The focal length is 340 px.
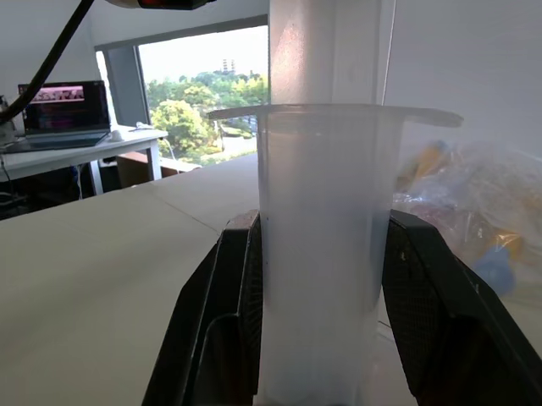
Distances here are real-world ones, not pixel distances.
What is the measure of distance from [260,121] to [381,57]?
0.105 feet

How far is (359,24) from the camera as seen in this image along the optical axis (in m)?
0.08

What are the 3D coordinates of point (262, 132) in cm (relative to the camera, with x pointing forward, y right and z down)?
(8.3, -0.1, -1.7)

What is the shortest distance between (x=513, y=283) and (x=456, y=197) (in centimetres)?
10.4

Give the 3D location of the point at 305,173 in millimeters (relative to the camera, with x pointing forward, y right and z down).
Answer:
(78, 9, -7)

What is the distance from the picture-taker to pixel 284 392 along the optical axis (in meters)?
0.09

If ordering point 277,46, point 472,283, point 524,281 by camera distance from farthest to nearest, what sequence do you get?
point 524,281, point 277,46, point 472,283

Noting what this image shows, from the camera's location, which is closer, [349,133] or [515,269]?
[349,133]

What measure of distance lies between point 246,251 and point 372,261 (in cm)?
3.2

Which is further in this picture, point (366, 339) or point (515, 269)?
point (515, 269)

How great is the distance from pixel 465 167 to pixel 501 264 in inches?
5.94

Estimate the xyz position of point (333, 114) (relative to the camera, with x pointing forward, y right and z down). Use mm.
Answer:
(75, 15, -20)

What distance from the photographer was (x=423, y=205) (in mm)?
343

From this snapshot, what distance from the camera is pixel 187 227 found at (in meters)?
0.45

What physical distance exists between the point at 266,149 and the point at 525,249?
1.018 ft

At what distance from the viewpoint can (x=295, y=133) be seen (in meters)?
0.08

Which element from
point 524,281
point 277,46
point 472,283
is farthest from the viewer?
point 524,281

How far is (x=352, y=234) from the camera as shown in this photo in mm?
79

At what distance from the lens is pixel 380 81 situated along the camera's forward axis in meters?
0.08

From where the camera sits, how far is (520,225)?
319mm

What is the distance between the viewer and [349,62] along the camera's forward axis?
0.256 ft

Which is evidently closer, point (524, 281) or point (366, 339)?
point (366, 339)
